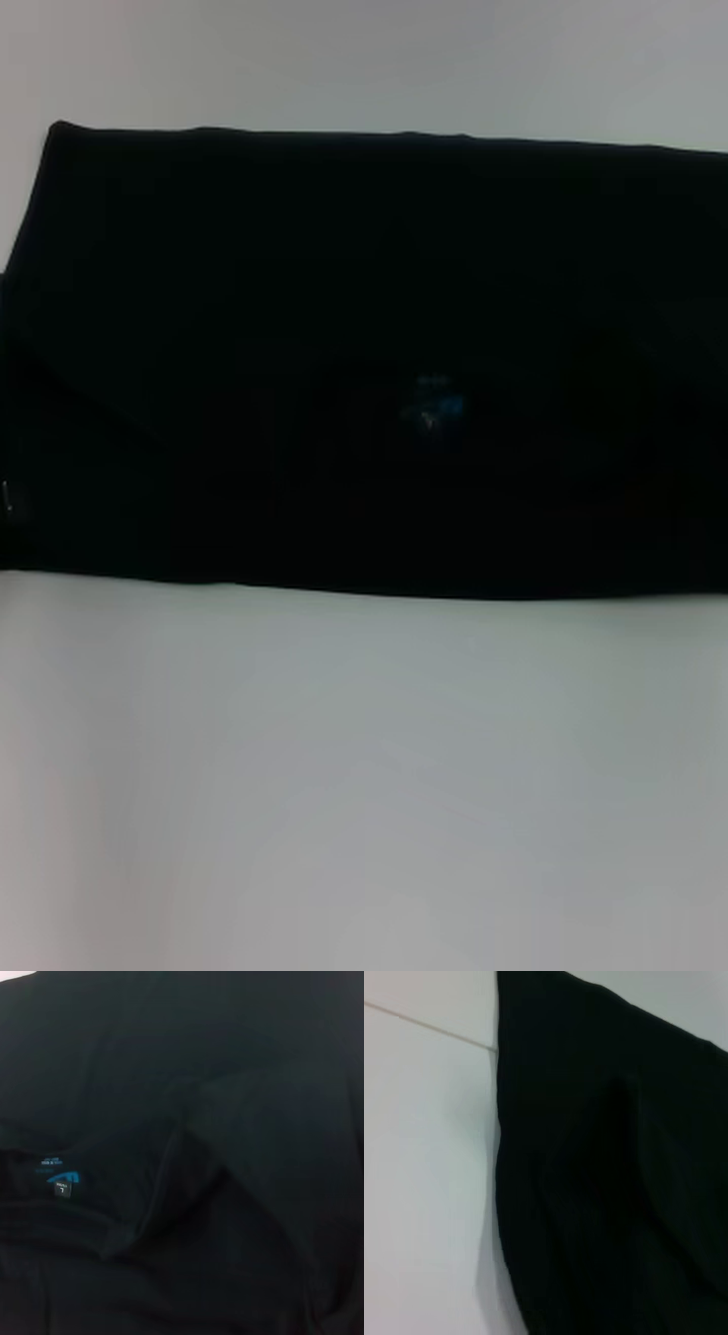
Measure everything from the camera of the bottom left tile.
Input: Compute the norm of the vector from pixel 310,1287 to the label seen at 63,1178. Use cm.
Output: about 21.4 cm
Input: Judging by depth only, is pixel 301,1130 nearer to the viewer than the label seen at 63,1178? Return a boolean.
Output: true
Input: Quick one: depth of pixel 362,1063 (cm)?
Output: about 31.1 cm
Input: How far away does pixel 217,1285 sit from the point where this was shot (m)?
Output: about 0.279 m
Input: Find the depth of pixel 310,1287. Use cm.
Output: about 25.6 cm
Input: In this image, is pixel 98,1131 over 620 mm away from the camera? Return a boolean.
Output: false
